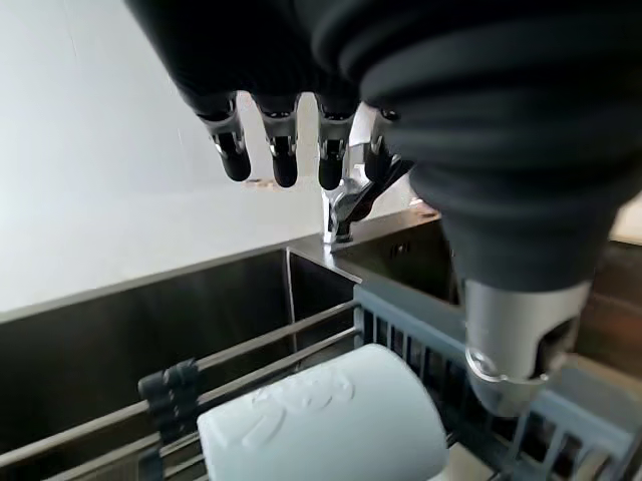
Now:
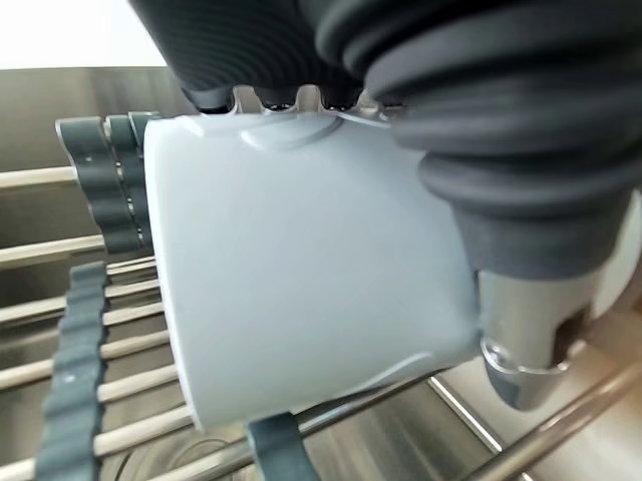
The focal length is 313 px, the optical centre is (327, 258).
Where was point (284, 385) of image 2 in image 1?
out of view
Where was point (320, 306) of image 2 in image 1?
out of view
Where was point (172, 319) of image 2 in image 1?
out of view
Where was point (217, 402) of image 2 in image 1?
out of view
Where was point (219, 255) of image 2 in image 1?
out of view
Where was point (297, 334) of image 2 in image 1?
out of view
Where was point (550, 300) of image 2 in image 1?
on the gripper
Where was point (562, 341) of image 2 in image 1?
on the gripper
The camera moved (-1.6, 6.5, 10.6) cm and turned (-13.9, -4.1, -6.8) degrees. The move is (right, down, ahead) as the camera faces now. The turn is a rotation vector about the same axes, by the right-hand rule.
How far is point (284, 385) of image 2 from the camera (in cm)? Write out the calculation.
In image 1: out of view, so can't triangulate
Estimated depth ≈ 7.3 cm
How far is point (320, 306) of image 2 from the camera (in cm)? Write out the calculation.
In image 1: out of view, so can't triangulate
Estimated depth ≈ 6.8 cm
